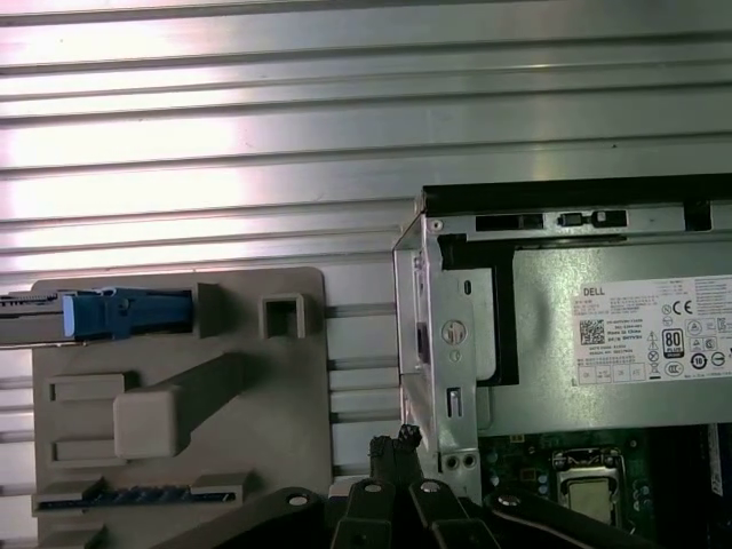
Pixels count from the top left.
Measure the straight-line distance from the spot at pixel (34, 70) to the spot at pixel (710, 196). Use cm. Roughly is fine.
45 centimetres.
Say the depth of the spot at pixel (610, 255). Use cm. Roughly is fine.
19 centimetres.
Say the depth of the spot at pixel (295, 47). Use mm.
348 millimetres.
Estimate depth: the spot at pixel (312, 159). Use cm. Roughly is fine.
35 centimetres.
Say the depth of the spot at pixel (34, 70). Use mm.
347 millimetres.
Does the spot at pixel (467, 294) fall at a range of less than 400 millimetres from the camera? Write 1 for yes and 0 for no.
1
